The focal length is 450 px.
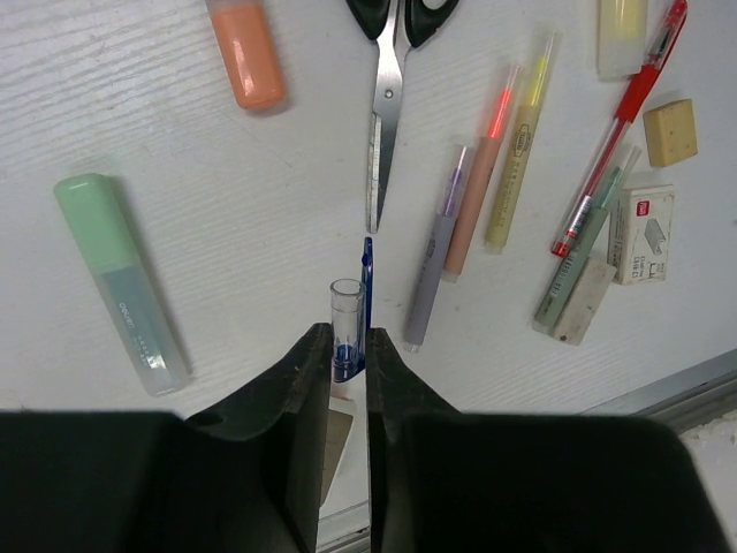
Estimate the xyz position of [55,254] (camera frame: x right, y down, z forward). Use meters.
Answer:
(-0.154, -0.015, 0.223)

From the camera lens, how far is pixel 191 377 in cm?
25.1

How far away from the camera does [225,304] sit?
0.801 feet

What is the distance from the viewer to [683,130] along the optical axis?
250mm

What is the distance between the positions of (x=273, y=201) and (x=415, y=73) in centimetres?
9.8

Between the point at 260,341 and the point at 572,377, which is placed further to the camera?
the point at 572,377

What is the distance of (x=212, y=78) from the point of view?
21.4cm

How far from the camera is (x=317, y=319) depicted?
25.5 cm

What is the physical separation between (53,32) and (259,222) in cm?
12.2

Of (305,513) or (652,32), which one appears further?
(652,32)

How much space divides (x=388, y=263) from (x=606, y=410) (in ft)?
0.629

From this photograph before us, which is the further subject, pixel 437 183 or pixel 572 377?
pixel 572 377

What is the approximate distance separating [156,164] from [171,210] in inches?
0.91

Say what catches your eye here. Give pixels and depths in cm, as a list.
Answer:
- scissors [390,104]: 22.8 cm

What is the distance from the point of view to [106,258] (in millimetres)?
213

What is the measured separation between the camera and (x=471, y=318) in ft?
0.891

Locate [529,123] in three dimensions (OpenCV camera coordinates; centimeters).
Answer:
(8.8, -8.5, 23.8)

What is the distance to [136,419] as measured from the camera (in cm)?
3.4
